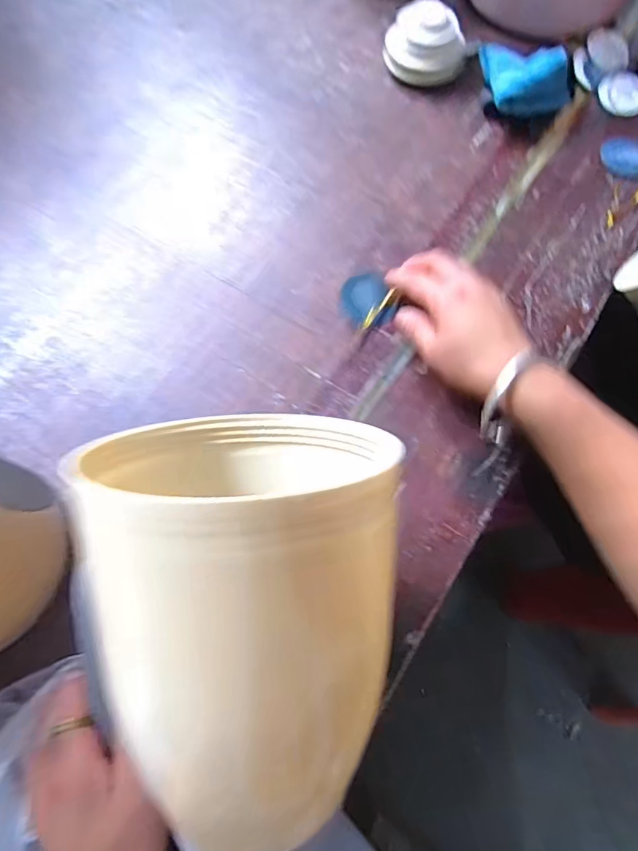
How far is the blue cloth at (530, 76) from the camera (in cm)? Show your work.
Edges: (484, 81), (570, 81)
Physical span: about 9.0 cm
Span in pixels = 570 - 484 = 86 px
Focal length: about 480 px
Depth = focal length * physical span / span in pixels = 480 * 9.0 / 86 = 50.2 cm
